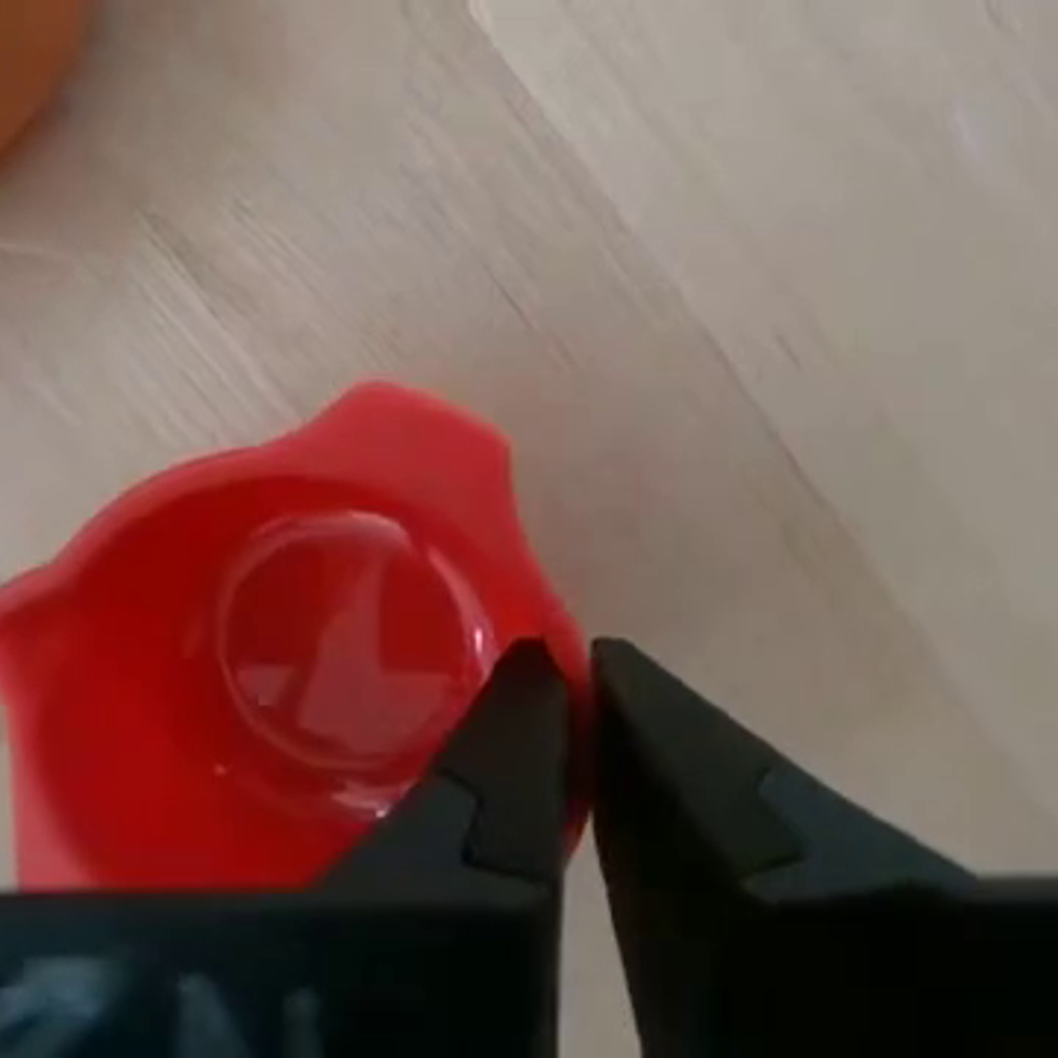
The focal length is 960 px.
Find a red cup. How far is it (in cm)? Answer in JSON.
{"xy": [242, 656], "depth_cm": 12.1}
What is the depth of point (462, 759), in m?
0.075
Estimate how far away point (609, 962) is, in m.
0.135
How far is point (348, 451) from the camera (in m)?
0.115
